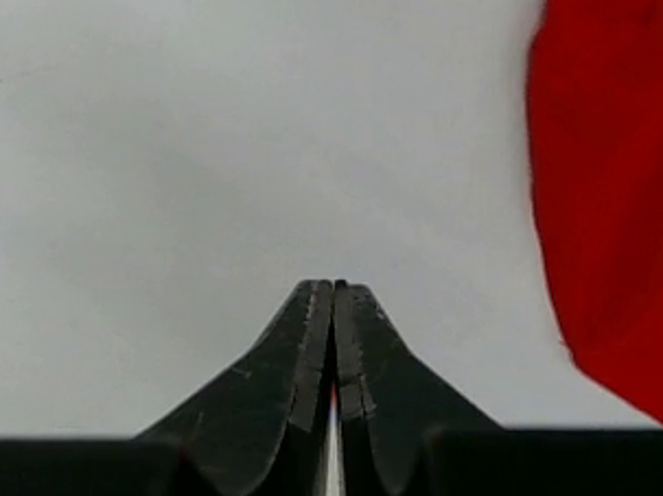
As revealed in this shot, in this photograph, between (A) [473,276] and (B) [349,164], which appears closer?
(B) [349,164]

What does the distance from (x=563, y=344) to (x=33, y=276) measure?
23.4cm

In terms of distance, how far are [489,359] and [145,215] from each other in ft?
0.550

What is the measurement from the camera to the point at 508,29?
13.63 inches

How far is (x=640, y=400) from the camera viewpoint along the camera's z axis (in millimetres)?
421

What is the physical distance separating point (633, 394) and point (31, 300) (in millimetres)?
278

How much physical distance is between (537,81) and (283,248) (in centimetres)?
12.3

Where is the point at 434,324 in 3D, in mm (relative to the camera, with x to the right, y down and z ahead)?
(44, 32, 377)

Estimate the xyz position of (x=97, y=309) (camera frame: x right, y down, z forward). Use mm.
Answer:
(-88, 23, 327)

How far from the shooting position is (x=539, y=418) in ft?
1.345

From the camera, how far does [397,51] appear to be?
33.4 cm

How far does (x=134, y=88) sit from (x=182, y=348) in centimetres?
10.4

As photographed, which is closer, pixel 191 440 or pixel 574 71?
pixel 191 440

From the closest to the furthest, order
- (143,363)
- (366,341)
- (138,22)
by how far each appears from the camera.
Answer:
(366,341)
(138,22)
(143,363)

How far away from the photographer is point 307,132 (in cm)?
33.2

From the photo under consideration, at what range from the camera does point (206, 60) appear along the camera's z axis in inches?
12.28

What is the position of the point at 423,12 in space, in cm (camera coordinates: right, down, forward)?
(3.6, -9.3, 33.2)

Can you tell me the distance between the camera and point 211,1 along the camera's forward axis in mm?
306

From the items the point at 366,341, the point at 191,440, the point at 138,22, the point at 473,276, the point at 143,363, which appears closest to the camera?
the point at 191,440

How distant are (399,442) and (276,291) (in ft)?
0.886

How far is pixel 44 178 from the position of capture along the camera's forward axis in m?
0.307

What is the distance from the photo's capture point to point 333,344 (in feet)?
0.368

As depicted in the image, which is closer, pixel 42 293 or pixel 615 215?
pixel 42 293
